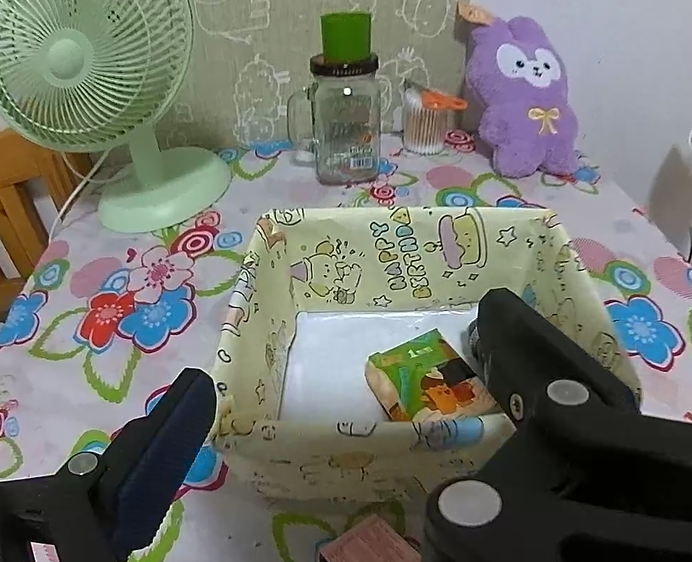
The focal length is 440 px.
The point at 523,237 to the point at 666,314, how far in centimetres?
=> The point at 523,237 and the point at 666,314 sit about 17.8 cm from each other.
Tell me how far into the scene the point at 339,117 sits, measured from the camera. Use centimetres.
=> The point at 339,117 lies at roughly 41.8 cm from the camera.
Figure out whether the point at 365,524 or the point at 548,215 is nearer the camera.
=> Looking at the point at 548,215 and the point at 365,524, what sits nearer the lens is the point at 365,524.
